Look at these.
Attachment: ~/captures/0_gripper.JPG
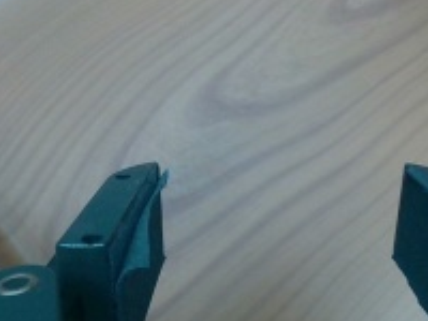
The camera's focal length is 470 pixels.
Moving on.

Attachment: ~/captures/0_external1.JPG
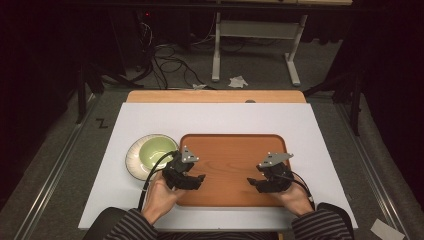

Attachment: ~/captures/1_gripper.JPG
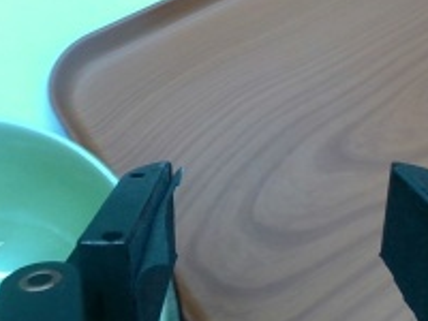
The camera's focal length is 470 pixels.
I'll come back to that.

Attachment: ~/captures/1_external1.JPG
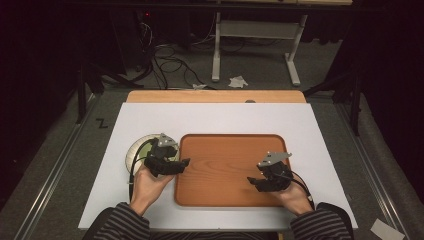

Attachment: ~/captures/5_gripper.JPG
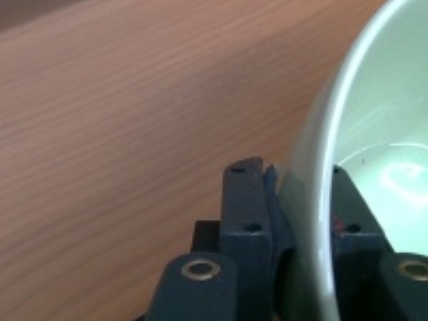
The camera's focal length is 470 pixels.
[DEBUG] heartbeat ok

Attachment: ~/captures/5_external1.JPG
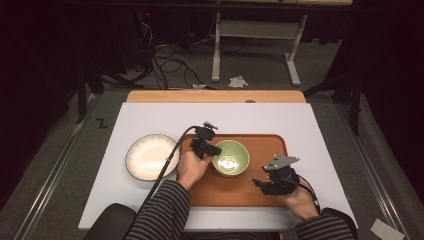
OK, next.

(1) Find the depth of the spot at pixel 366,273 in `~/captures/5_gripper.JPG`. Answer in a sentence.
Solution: The estimated depth of the spot at pixel 366,273 in `~/captures/5_gripper.JPG` from the camera is 74 mm.
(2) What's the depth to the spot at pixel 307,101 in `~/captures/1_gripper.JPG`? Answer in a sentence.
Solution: In camera coordinates, the spot at pixel 307,101 in `~/captures/1_gripper.JPG` has a depth of 231 mm.
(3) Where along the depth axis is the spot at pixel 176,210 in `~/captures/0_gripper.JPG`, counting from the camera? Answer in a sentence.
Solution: The image puts the spot at pixel 176,210 in `~/captures/0_gripper.JPG` at a depth of 172 mm.
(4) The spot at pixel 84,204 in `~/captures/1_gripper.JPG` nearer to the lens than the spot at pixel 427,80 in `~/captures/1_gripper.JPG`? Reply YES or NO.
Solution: YES.
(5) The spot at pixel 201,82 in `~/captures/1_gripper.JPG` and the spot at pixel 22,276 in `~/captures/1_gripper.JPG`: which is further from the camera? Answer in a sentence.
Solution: Comparing how far the spot at pixel 201,82 in `~/captures/1_gripper.JPG` and the spot at pixel 22,276 in `~/captures/1_gripper.JPG` are from the camera, the farther is the spot at pixel 201,82 in `~/captures/1_gripper.JPG`.
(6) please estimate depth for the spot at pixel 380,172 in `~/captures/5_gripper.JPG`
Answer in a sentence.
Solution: The spot at pixel 380,172 in `~/captures/5_gripper.JPG` has a depth from the camera of 136 mm.
